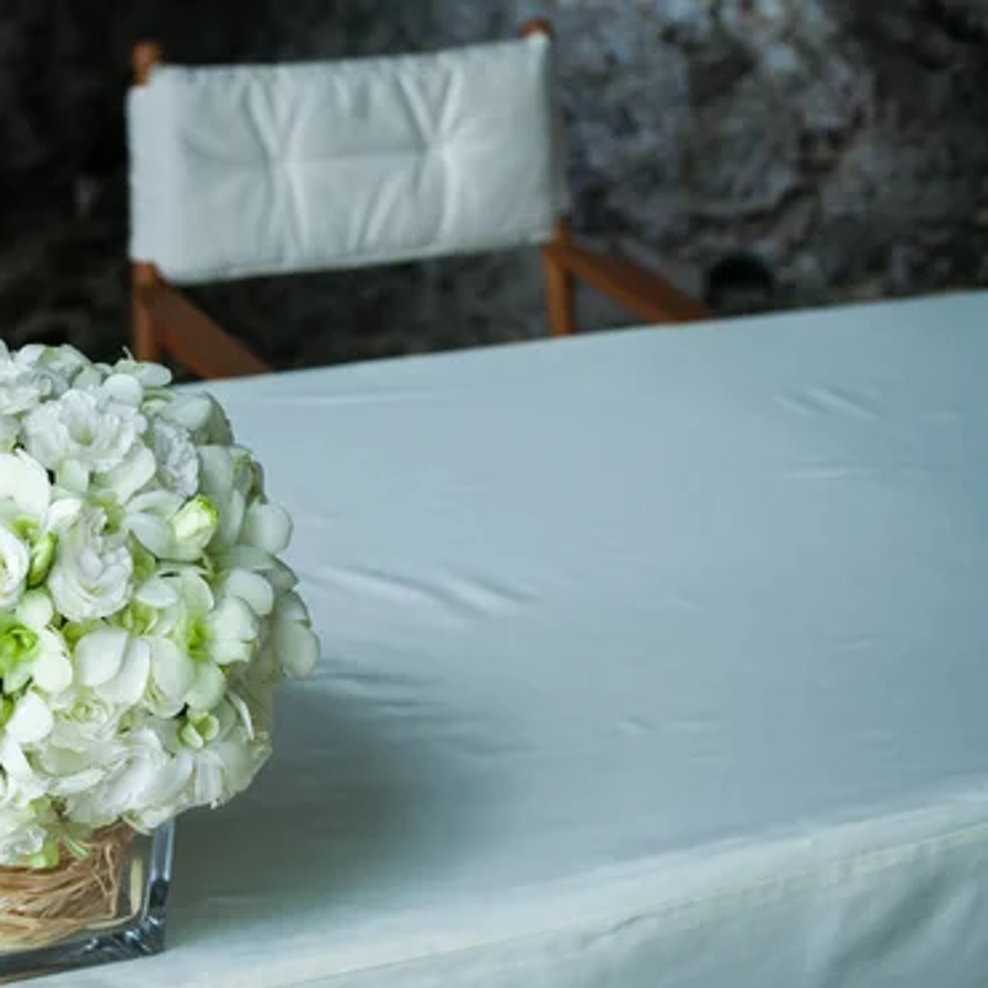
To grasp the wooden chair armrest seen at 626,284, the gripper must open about 4 centimeters.
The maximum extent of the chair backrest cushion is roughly 43 centimeters.
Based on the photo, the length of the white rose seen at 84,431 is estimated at 6 centimeters.
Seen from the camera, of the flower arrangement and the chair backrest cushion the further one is the chair backrest cushion.
